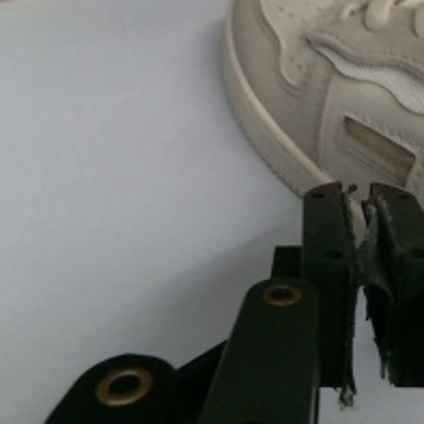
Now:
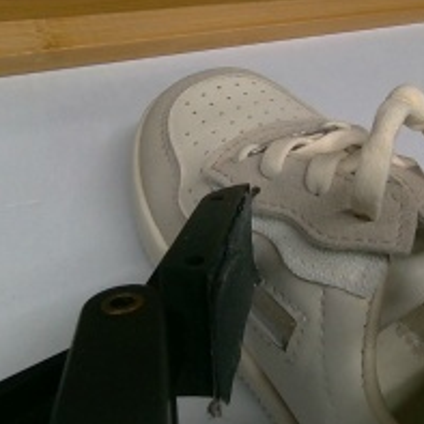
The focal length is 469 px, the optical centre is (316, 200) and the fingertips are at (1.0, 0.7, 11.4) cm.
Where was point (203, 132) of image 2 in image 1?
[296, 5]
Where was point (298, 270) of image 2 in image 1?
[415, 107]
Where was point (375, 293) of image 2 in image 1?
out of view
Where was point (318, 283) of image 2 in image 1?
out of view
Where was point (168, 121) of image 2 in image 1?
out of view
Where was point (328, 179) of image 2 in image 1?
out of view
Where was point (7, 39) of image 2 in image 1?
out of view
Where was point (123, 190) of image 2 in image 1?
[217, 80]
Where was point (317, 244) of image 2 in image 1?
out of view
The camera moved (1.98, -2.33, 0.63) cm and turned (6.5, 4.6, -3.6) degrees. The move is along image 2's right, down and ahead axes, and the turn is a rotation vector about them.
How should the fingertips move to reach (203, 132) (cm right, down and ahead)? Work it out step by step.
Match in image 1: (296, 5)
Lens distortion: small
Corrected for the turn = (296, 5) rotated by (-6.5, -4.6, 3.6) degrees = (270, 62)
Disparity in y = 62 - 132 = -70 px
Pixels from centre = 62 - 200 = -138 px
Depth = (focal length * move down - pixels from centre * move ahead) / disparity = (469 * (-2.33) - (-138) * 0.63) / (-70) = (-1092.77 - (-86.94)) / (-70) = -1005.83 / (-70) = 14.4 cm
Right of the camera = (x - centre x) * depth / focal length = (203 - 316) * 14.4 / 469 = -3.5 cm
Down from the camera = (y - centre y) * depth / focal length = (132 - 200) * 14.4 / 469 = -2.1 cm
From the fingertips = (right, down, depth) - fingertips = (-3.5, -2.1, 14.4) - (1.0, 0.7, 11.4) = (-4.5, -2.8, 3.0) cm
Between the fingers? no
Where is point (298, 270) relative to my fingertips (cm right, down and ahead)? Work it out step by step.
Match in image 1: (415, 107)
Lens distortion: small
Corrected for the turn = (415, 107) rotated by (-6.5, -4.6, 3.6) degrees = (379, 167)
Disparity in y = 167 - 270 = -103 px
Pixels from centre = 167 - 200 = -33 px
Depth = (focal length * move down - pixels from centre * move ahead) / disparity = (469 * (-2.33) - (-33) * 0.63) / (-103) = (-1092.77 - (-20.79)) / (-103) = -1071.98 / (-103) = 10.4 cm
Right of the camera = (x - centre x) * depth / focal length = (298 - 316) * 10.4 / 469 = -0.4 cm
Down from the camera = (y - centre y) * depth / focal length = (270 - 200) * 10.4 / 469 = 1.6 cm
From the fingertips = (right, down, depth) - fingertips = (-0.4, 1.6, 10.4) - (1.0, 0.7, 11.4) = (-1.4, 0.9, -1.0) cm
Between the fingers? yes
